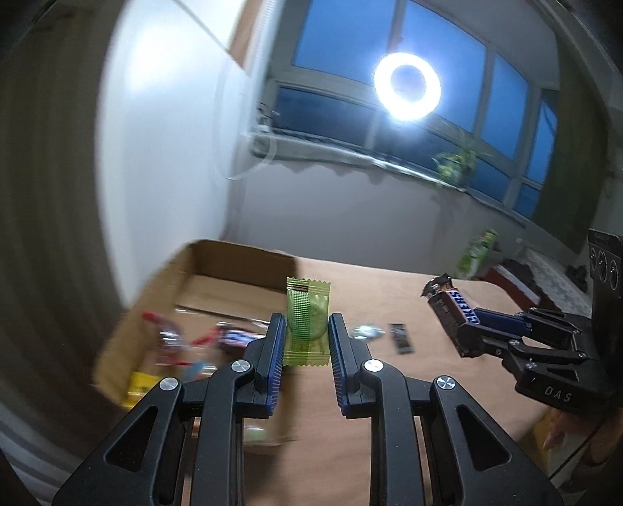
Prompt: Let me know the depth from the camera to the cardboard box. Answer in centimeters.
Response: It's about 34.8 centimeters away.

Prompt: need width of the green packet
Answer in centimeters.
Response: Around 2.0 centimeters across.

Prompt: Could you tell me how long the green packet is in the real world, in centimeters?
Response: Maybe 4.5 centimeters.

